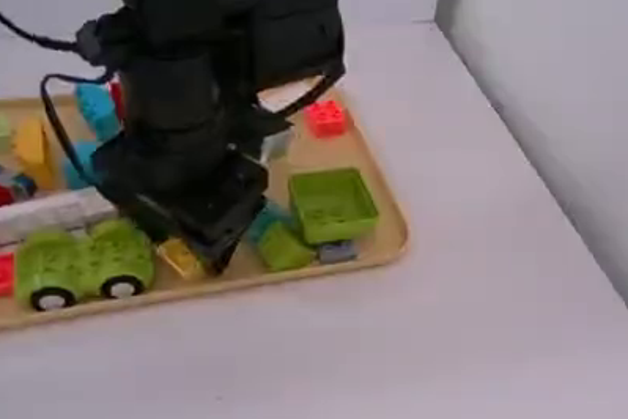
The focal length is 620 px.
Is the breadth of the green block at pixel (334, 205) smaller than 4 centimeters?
no
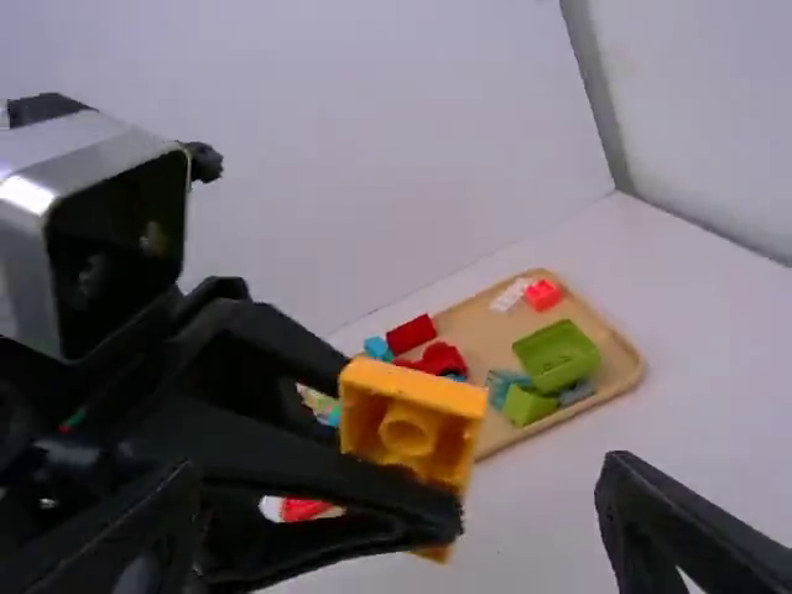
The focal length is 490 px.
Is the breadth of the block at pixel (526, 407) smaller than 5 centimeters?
yes
